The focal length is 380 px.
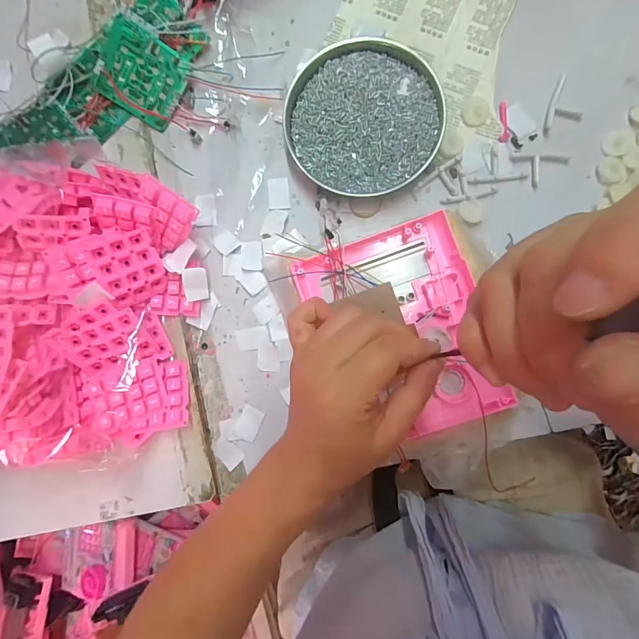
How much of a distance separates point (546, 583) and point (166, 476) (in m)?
0.302

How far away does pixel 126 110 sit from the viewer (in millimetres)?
360

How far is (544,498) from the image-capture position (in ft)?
1.247

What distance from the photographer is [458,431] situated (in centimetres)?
30.0

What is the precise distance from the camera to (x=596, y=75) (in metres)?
0.351

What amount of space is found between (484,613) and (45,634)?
0.755 meters

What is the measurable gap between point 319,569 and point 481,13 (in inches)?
21.26

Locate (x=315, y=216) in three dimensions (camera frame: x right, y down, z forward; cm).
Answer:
(-0.4, -9.6, 35.7)

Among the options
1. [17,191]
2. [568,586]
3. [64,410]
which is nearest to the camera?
[568,586]

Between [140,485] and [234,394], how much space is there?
121 mm

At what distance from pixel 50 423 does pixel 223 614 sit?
205 mm

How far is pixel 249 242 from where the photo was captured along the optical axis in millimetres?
358

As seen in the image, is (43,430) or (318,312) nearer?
(318,312)

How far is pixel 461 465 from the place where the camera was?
1.002ft

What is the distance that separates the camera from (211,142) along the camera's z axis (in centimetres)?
36.5

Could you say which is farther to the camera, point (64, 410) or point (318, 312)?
point (64, 410)

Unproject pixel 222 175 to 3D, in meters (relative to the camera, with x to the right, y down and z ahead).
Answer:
(-0.093, -0.138, 0.366)

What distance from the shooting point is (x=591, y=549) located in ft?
1.168

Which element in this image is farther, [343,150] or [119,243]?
[343,150]

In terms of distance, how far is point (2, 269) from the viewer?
308 mm

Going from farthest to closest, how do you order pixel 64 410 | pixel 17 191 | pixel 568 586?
pixel 64 410 > pixel 17 191 > pixel 568 586

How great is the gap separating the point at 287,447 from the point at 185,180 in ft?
0.884

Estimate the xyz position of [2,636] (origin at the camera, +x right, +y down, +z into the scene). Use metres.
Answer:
(-0.550, 0.550, 0.663)
